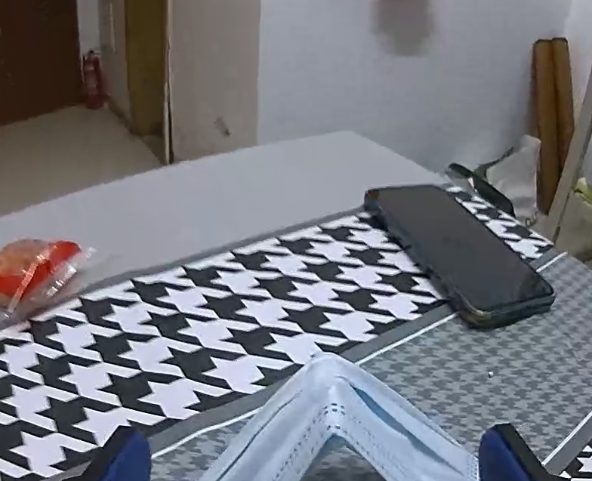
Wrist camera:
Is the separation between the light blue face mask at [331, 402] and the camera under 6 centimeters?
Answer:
no
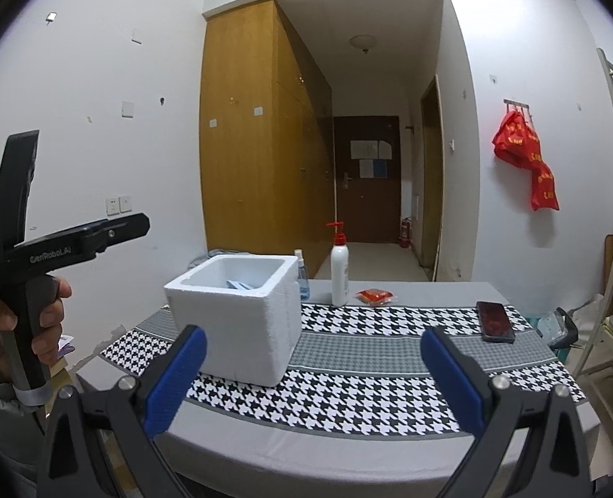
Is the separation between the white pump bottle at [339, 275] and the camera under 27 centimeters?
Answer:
no
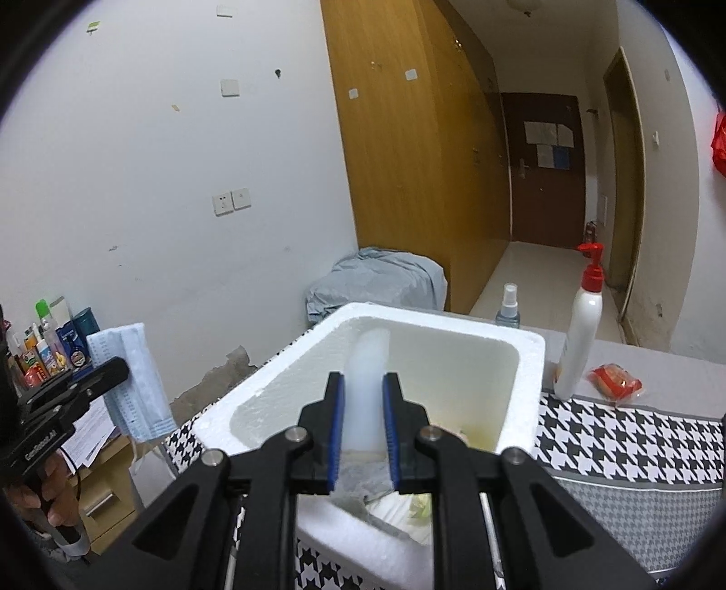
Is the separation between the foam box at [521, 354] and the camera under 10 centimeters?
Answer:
no
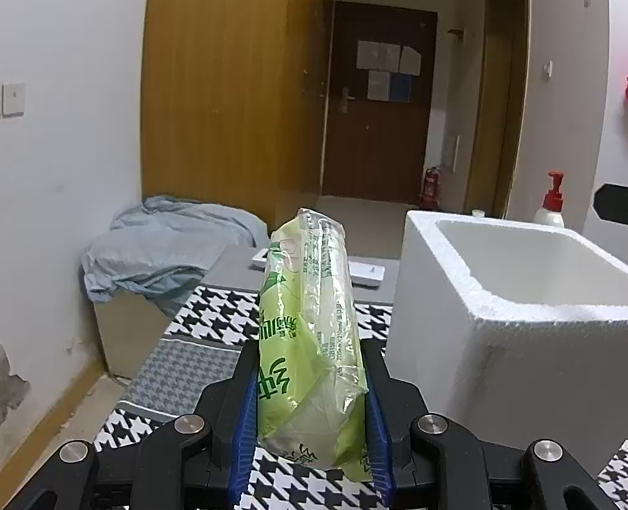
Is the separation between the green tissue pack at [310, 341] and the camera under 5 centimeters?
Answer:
no
